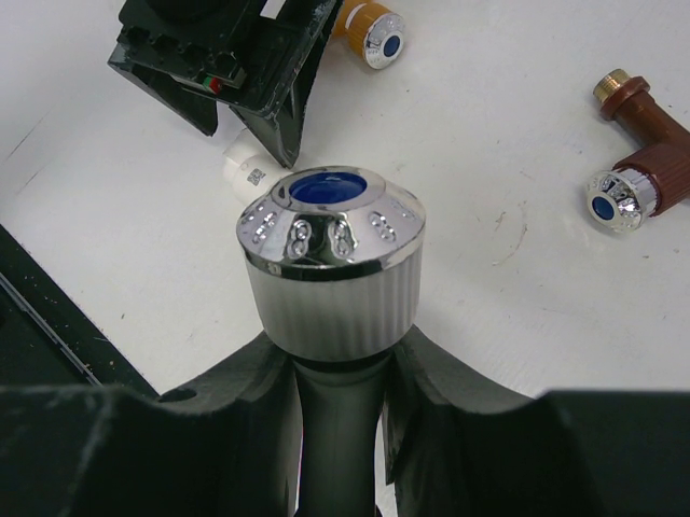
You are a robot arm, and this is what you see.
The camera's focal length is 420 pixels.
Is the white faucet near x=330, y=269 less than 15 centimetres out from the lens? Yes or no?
yes
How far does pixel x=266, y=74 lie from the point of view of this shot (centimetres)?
21.2 centimetres
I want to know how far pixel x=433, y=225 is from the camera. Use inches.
11.0 inches
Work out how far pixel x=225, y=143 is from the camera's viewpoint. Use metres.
0.333 metres
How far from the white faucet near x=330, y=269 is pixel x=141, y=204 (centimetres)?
31.0 centimetres
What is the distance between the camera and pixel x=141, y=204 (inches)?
13.2 inches
